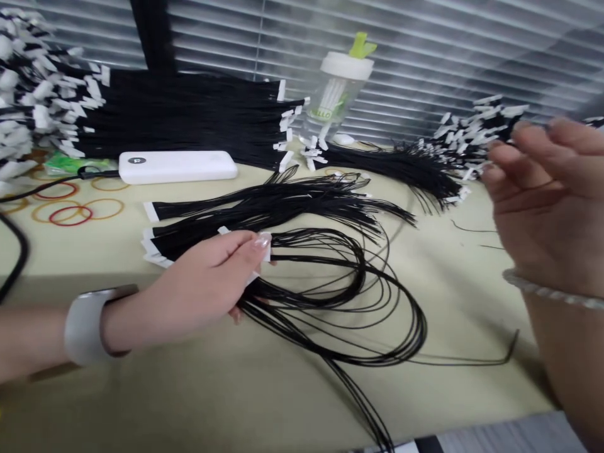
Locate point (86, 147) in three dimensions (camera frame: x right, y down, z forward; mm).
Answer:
(-290, -143, 233)

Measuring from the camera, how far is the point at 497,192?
198 mm

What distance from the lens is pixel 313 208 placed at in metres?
0.29

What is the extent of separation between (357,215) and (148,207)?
0.28 m

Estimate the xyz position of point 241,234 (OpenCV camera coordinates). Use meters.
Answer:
(-0.050, 0.008, 0.162)

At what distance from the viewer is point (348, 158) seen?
403 millimetres

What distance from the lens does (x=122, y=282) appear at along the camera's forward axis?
146mm

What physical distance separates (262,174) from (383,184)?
22.4 cm

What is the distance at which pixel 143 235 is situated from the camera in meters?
0.19

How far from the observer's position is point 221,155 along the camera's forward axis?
29.7 centimetres

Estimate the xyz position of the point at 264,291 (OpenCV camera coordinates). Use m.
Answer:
(-0.029, 0.066, 0.156)

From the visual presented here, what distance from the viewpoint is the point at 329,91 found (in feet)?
1.26

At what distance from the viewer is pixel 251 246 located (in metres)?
0.15

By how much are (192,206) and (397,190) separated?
34.7 centimetres

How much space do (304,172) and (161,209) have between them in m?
0.25

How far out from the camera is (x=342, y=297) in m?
0.19
